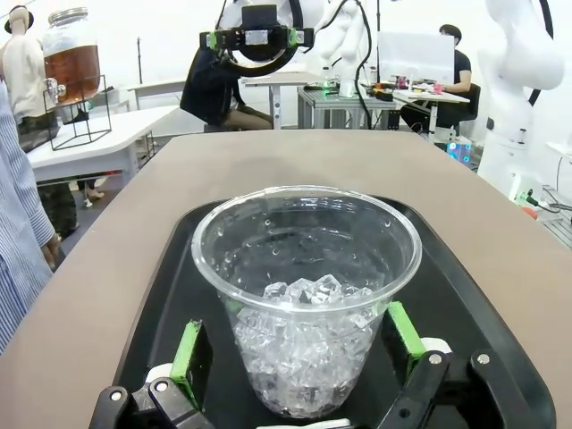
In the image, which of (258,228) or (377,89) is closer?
(258,228)

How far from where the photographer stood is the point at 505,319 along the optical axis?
223mm

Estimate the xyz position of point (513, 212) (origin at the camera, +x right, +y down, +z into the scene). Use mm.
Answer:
(315, -29, 387)

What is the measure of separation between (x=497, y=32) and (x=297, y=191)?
67.8cm

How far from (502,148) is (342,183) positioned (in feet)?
1.396

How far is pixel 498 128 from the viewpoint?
579 mm

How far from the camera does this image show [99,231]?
0.337 metres

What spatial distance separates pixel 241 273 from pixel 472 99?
3036 millimetres

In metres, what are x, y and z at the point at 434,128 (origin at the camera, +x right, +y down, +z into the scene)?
(1.123, -0.828, 2.308)

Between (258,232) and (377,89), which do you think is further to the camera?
(377,89)

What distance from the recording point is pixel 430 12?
2.960 metres

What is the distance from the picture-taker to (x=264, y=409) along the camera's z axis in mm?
169

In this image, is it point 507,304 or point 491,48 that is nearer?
point 507,304

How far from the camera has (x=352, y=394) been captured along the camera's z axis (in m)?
0.177

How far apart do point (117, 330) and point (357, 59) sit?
2.304 m

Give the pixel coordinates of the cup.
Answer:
(307, 295)

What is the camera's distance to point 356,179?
46.2 centimetres

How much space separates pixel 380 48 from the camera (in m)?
2.143
